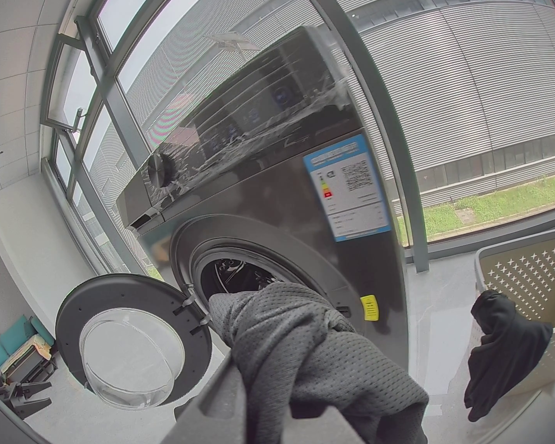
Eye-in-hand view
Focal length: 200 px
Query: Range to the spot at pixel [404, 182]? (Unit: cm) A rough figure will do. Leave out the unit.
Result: 74
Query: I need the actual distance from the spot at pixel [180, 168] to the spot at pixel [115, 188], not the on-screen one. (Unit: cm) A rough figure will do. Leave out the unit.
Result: 212
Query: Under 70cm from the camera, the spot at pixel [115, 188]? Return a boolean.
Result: false
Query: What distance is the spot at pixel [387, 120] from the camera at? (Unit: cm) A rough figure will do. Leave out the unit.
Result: 67
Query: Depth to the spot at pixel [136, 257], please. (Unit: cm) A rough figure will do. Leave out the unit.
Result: 224
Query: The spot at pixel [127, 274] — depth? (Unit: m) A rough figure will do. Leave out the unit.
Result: 0.41
